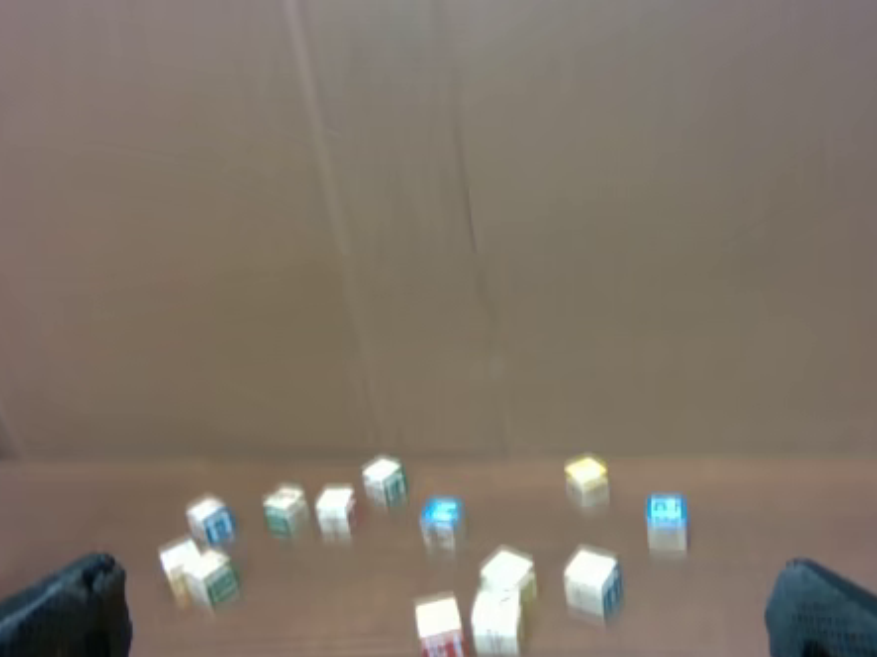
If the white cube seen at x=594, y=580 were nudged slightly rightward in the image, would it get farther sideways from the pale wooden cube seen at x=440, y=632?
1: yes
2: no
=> 1
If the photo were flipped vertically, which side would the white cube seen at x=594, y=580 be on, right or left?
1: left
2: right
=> 2
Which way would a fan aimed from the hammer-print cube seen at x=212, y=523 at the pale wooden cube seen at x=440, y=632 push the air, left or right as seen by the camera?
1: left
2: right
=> 2
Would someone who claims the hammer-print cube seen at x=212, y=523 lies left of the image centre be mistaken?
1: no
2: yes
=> 1
